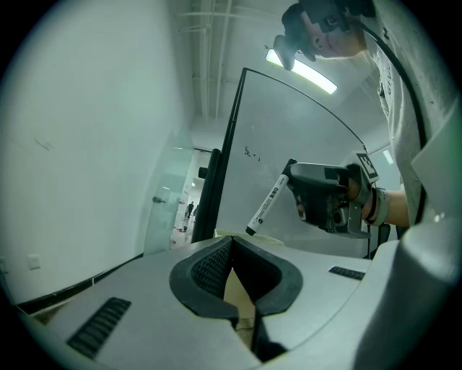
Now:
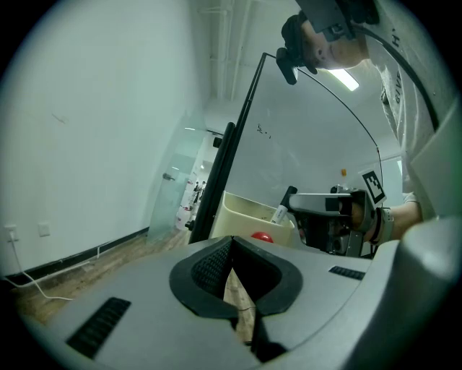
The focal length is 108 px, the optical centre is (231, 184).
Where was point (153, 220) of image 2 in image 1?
[147, 245]
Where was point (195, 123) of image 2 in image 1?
[183, 142]
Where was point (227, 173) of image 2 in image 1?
[216, 205]
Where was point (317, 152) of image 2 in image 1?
hidden
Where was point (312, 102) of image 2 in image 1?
[296, 114]
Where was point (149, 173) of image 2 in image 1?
[138, 197]
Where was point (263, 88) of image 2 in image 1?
[246, 105]
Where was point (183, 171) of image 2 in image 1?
[174, 190]
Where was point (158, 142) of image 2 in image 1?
[146, 164]
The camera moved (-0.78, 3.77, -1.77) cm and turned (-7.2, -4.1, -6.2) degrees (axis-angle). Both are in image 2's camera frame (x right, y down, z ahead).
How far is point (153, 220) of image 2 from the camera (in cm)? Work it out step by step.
Match in image 1: (147, 245)
Lens distortion: too large to triangulate
Depth ≈ 158.2 cm
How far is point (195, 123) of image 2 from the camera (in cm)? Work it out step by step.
Match in image 1: (183, 142)
Lens distortion: too large to triangulate
Depth ≈ 218.8 cm
